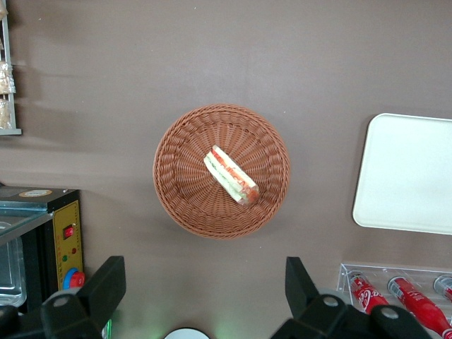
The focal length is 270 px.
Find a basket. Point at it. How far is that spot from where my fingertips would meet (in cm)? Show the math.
Where the fingertips would meet: pixel (207, 260), depth ≈ 16.3 cm
Basket: pixel (192, 197), depth ≈ 64.2 cm
Ahead = object depth - fingertip depth = 64.2 - 16.3 = 47.9 cm
Right of the fingertips ≈ -7.1 cm
Down from the fingertips ≈ 0.4 cm
Distance = sqrt(ahead^2 + right^2 + down^2) = sqrt(47.9^2 + (-7.1)^2 + 0.4^2) = 48.4 cm
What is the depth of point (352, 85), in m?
0.598
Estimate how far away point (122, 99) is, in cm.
61.6
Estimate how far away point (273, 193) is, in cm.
61.2
